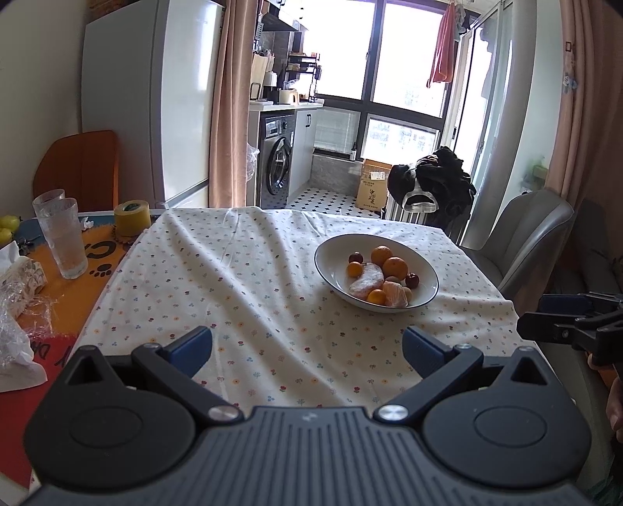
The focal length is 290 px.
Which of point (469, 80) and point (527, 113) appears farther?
point (469, 80)

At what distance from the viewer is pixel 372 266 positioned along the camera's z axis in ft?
1.60

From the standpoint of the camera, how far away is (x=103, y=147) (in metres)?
0.87

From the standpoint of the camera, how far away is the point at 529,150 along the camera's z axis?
3.461 feet

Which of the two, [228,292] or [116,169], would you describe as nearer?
[228,292]

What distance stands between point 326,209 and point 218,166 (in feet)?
4.70

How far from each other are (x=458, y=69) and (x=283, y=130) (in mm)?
1530

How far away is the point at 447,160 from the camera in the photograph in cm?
127.3

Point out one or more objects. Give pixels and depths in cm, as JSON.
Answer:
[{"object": "bowl", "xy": [331, 268], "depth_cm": 48.0}, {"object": "tablecloth", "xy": [234, 280], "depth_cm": 43.3}]

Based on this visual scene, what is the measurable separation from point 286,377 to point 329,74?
3063 millimetres

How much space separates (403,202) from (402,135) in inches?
68.21

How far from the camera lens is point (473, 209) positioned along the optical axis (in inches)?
53.77

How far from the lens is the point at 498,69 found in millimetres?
1117

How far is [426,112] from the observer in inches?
95.97

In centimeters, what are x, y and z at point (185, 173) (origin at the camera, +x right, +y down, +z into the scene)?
(-51.9, -36.4, 111.0)

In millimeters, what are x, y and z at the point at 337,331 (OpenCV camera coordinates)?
(40, 97, 381)

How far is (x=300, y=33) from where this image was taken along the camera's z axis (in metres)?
2.35

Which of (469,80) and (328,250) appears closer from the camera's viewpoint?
(328,250)
